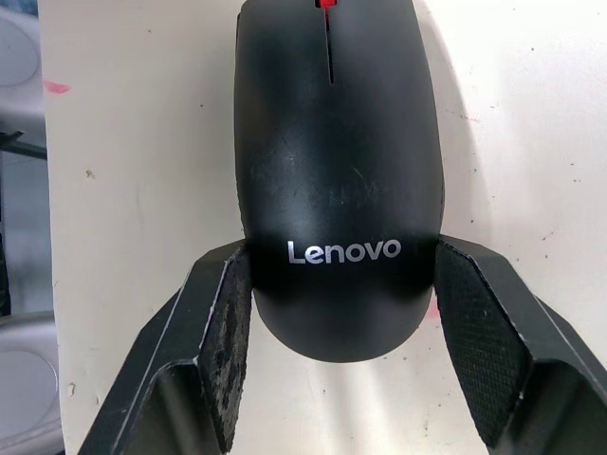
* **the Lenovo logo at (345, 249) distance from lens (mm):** 85
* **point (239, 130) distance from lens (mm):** 100
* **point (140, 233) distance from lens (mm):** 130
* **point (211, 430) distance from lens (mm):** 62
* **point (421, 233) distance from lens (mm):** 90
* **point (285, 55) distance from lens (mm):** 96
